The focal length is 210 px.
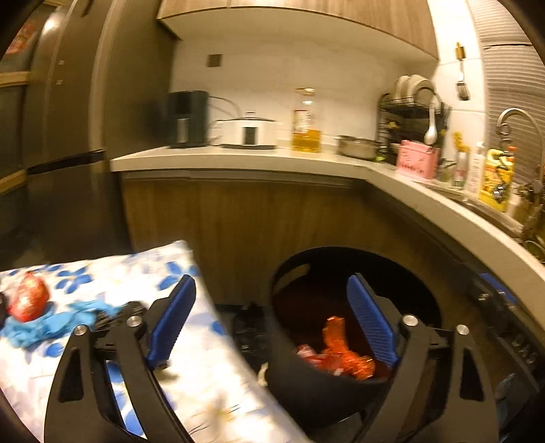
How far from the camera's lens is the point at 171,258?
0.387 meters

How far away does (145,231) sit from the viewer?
0.787m

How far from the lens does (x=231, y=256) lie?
84.0 cm

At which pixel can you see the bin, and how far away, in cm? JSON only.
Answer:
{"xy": [306, 391], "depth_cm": 15.7}

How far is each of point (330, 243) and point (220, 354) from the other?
687mm

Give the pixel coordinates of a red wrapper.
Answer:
(29,301)

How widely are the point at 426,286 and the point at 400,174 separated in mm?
596

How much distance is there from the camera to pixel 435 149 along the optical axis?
544mm

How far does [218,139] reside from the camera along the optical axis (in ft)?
3.580

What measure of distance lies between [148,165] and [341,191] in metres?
0.721

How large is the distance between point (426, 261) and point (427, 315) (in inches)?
9.90

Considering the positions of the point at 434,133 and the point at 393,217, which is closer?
the point at 393,217

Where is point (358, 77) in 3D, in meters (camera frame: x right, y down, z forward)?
(0.548, -0.911, 1.008)

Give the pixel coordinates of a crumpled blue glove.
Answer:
(55, 323)

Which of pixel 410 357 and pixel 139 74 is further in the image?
pixel 139 74

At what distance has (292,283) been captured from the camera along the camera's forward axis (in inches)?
12.09

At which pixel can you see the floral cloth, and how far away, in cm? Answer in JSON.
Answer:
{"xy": [204, 375], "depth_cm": 18.4}

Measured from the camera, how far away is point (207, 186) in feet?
2.364

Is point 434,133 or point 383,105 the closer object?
point 434,133

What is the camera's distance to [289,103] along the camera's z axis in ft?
3.572

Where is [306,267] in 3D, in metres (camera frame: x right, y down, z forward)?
(0.056, 0.070, 0.325)
